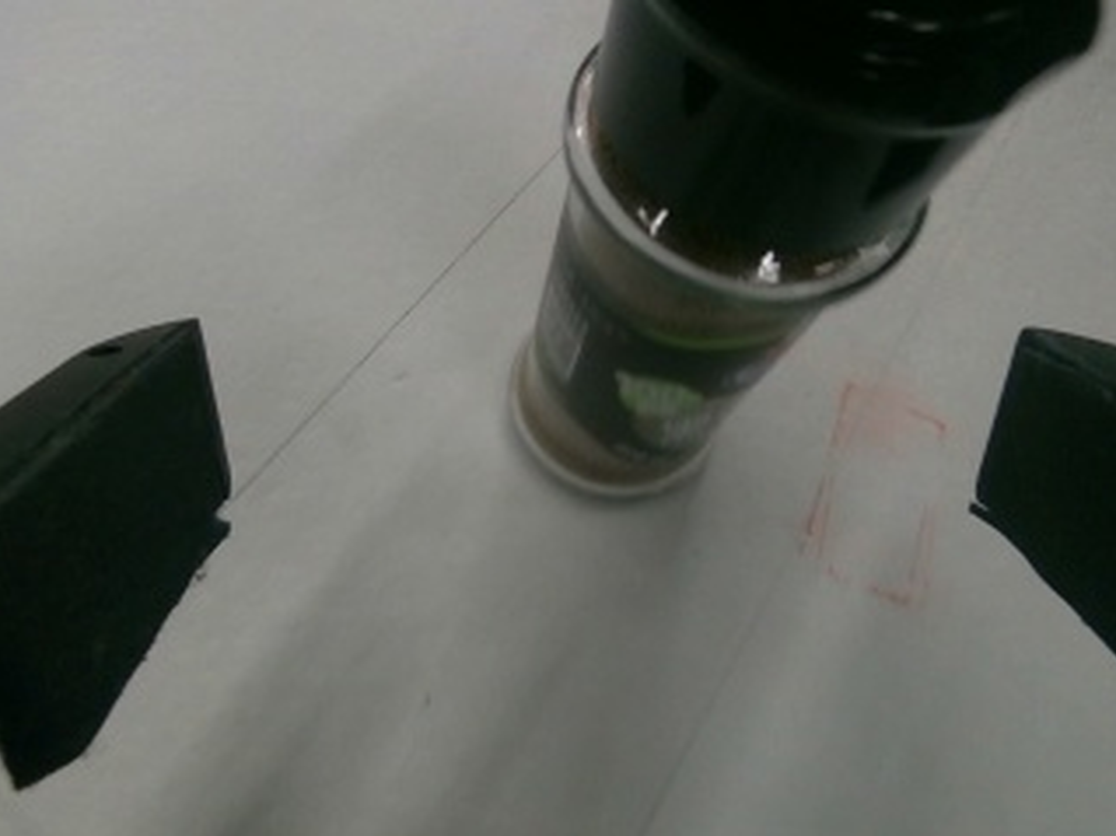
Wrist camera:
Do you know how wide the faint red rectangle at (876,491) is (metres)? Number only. 0.026
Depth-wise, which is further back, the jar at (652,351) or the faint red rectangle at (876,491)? faint red rectangle
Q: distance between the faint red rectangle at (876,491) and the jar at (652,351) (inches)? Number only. 3.3
